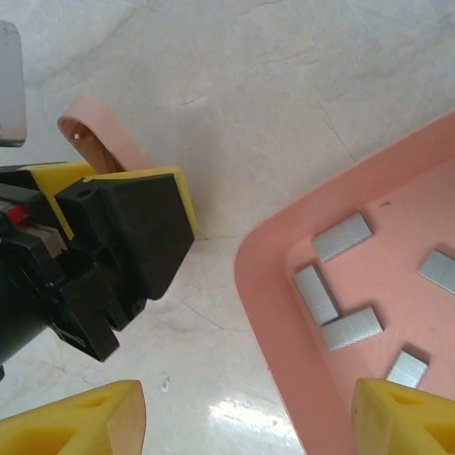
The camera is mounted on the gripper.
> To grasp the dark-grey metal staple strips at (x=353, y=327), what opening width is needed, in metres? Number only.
0.013
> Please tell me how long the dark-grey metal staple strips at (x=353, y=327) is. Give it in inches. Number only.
1.0
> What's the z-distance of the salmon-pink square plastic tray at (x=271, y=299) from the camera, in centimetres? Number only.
18.4
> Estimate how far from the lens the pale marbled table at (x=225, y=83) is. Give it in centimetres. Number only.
22.3
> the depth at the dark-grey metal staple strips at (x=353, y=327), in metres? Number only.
0.184
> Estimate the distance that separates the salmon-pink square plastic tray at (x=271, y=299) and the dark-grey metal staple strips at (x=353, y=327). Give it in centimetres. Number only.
4.0
